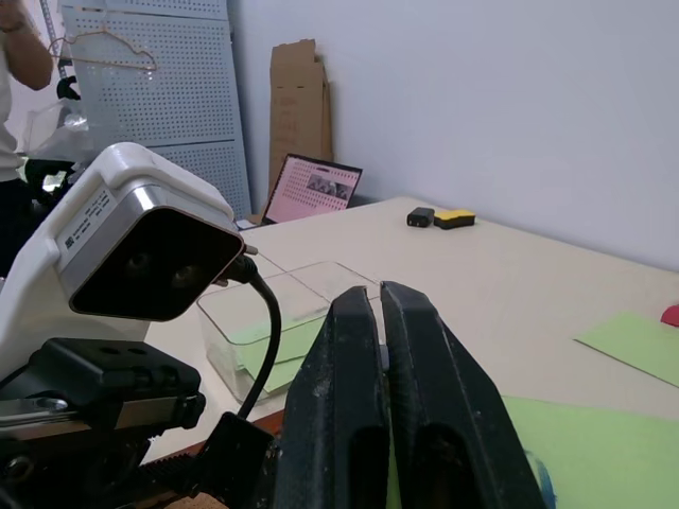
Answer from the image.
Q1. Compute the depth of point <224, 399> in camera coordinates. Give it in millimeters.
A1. It's about 337 mm away.

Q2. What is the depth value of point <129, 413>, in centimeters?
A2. Close to 11.9 cm.

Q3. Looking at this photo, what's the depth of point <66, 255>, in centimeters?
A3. I'd say 11.2 cm.

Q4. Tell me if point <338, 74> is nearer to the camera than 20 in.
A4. nope

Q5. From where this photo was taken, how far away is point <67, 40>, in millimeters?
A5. About 1033 mm.

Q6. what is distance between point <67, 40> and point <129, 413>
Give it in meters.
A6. I'd say 1.240 m.

